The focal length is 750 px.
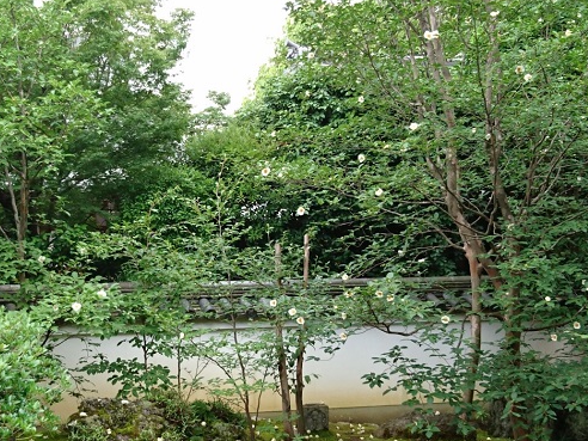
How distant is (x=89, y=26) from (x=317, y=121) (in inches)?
140

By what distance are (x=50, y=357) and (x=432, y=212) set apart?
4998 mm

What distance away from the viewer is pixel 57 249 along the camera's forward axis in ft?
27.0

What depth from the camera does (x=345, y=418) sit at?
870 cm

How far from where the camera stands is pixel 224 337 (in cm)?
647

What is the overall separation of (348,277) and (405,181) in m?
1.34

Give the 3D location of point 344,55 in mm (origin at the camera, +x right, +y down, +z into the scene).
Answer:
(400, -1388, 6618)

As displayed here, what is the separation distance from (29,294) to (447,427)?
4.29 m

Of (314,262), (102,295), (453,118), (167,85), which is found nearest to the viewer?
(102,295)

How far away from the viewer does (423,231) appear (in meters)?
7.86

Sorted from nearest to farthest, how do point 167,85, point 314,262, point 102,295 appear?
point 102,295 < point 314,262 < point 167,85

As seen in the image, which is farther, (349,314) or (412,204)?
(412,204)

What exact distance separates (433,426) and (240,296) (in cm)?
214

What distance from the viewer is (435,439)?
7420mm

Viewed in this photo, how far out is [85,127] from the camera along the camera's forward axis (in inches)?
296

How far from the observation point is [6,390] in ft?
13.1

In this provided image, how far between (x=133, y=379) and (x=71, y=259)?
1.80 m

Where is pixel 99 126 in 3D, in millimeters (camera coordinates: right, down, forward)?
(-1899, -915, 7175)

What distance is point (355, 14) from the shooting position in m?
6.33

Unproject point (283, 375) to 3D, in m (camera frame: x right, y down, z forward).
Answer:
(-0.11, 1.49, 7.11)

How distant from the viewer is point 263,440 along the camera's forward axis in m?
6.85

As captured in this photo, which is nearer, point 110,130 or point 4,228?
point 4,228

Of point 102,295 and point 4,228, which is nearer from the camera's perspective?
point 102,295
